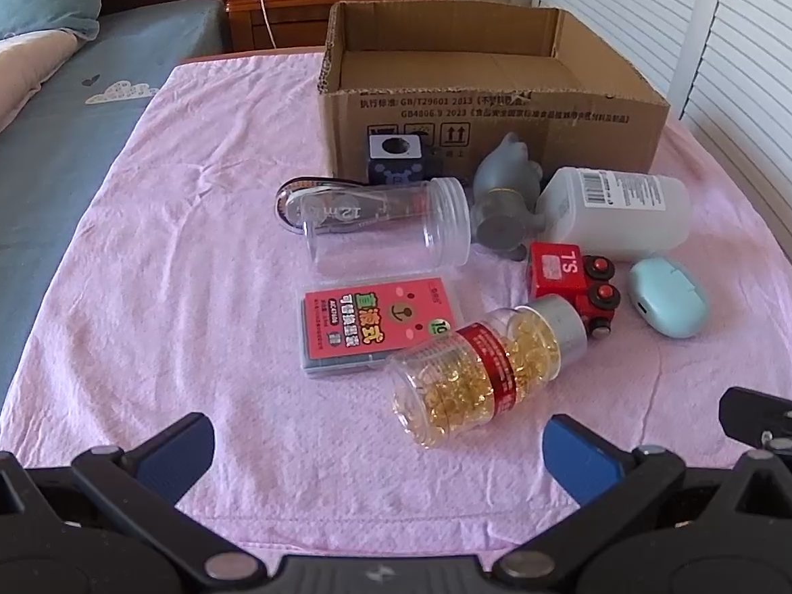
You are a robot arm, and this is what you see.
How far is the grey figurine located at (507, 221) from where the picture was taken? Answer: 11.0 inches
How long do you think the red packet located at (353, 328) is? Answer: 3.2 inches
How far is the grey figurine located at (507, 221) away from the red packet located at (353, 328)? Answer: 4.2 inches
